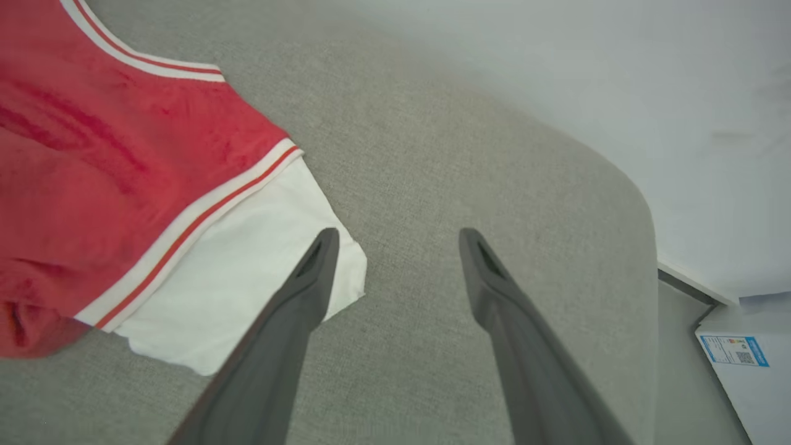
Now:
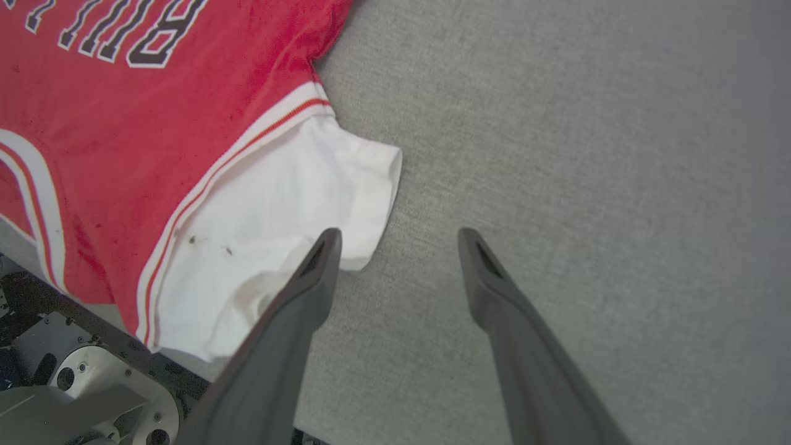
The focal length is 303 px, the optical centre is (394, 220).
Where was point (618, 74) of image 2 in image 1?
[414, 349]
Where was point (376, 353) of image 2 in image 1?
out of view
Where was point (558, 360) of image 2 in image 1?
on the gripper
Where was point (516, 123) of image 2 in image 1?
[323, 406]
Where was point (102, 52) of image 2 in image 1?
out of view
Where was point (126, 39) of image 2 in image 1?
out of view
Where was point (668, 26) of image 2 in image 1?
[461, 297]
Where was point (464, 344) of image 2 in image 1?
out of view
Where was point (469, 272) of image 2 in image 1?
on the gripper
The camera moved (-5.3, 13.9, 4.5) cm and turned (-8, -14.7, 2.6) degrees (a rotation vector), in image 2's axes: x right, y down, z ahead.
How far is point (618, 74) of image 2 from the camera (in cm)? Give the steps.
Same point in image 1: (414, 349)
Lens distortion: small
Corrected for the turn = (414, 349) rotated by (8, 14.7, -2.6) degrees = (497, 304)
Disparity in y = 304 - 74 = 230 px
Pixels from centre = 304 - 220 = 84 px
Depth = (focal length · move down - pixels from centre · move ahead) / disparity = (303 · 13.9 - 84 · 4.5) / 230 = (4211.7 - 378) / 230 = 3833.7 / 230 = 16.7 cm
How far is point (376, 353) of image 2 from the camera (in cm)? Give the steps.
Same point in image 1: out of view, so can't triangulate
Depth ≈ 14.6 cm
